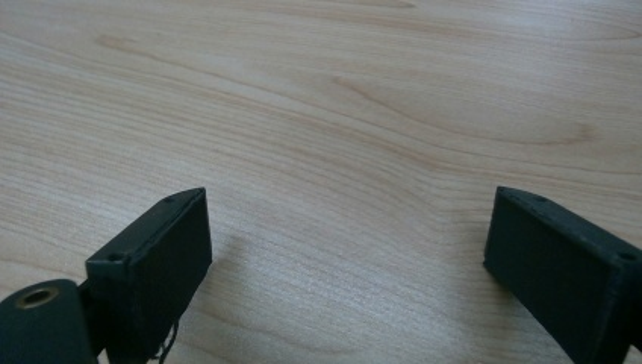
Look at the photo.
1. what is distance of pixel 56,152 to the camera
12.5 cm
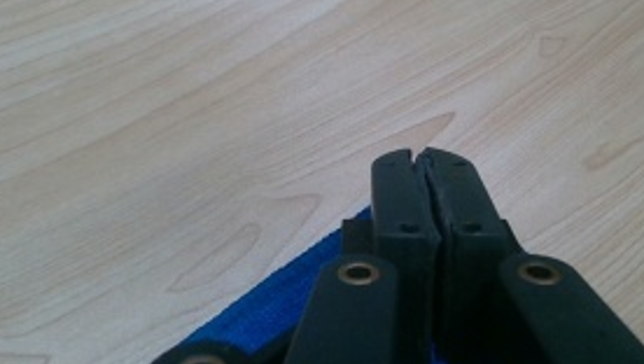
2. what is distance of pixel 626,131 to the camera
22.5 cm
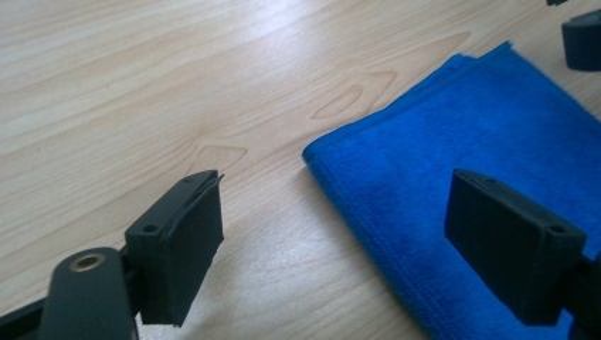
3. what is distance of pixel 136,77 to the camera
15.8 cm
